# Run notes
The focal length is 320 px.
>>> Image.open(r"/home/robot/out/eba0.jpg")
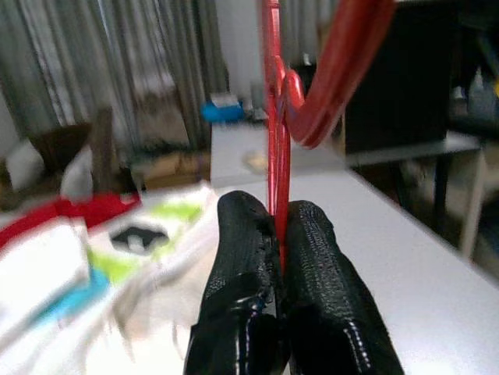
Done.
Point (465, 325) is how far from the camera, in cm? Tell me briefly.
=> Close to 30.8 cm.
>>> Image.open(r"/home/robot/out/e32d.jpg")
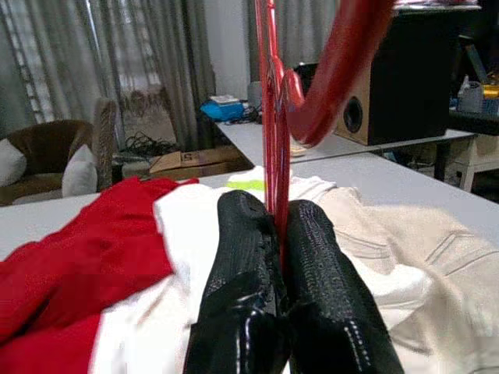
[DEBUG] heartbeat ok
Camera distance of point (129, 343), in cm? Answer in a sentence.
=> Its depth is about 23.5 cm.
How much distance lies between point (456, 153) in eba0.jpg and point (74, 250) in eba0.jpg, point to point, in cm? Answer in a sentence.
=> My estimate is 95.2 cm.
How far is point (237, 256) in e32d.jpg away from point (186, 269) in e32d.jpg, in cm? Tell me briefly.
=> About 25.4 cm apart.
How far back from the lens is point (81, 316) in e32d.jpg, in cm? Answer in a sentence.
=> The camera is 25.6 cm from point (81, 316) in e32d.jpg.
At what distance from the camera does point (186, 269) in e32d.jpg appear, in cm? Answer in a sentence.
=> It's roughly 30.4 cm from the lens.
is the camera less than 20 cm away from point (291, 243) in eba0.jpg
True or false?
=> true
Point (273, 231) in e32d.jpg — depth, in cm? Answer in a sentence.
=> I'd say 7.9 cm.
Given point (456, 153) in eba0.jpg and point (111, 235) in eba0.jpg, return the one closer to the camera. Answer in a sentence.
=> Point (111, 235) in eba0.jpg sits closer.
